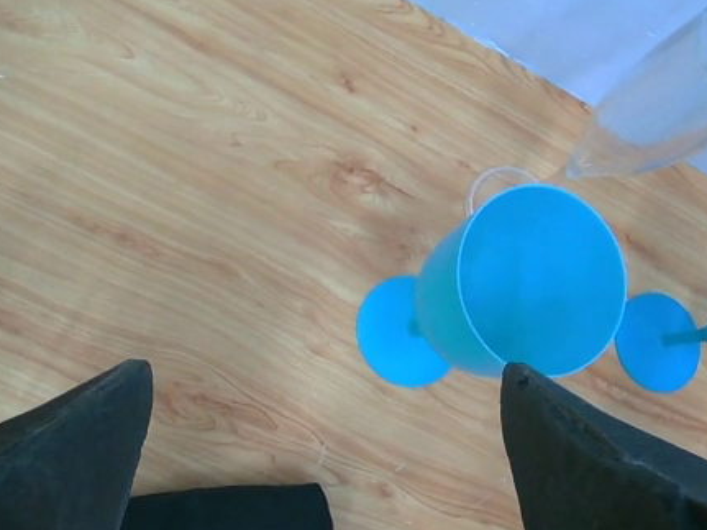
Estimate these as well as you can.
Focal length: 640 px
From where the picture was taken, the blue goblet at (520, 281) is about 35 centimeters away.
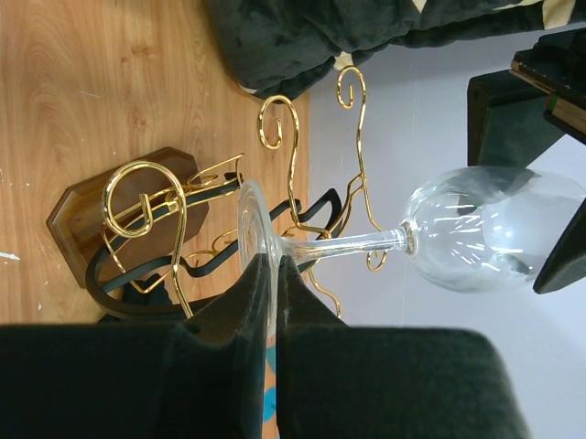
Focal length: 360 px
From where the picture was taken, the bowl at (485, 229) is about 16 centimeters away.
